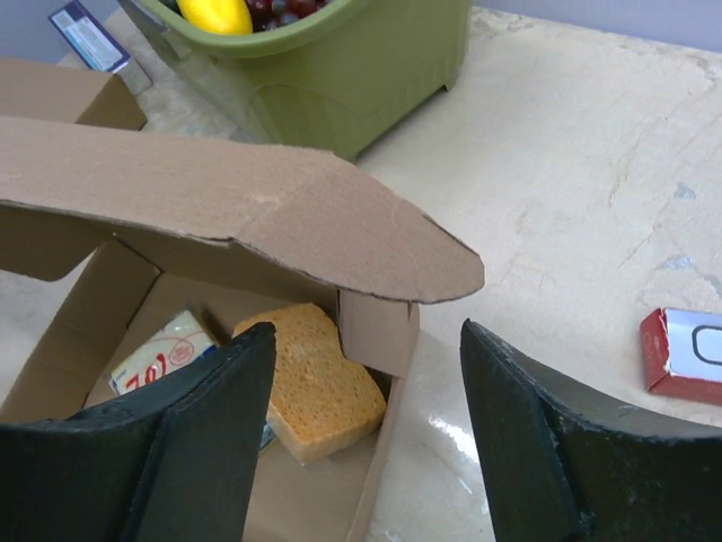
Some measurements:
[request] If the gripper wants to steer clear of the lid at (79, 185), which way should it move laterally?
[reply] right
[request] The lid is where the sponge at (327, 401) has to end up. Which way does it move, left or right?
[reply] left
[request] To get the sponge over to the lid, would it have to move closer to the camera or farther from the camera?
[reply] closer
[request] Looking at the frame, which way is the sponge from the lid, up or down?
[reply] down
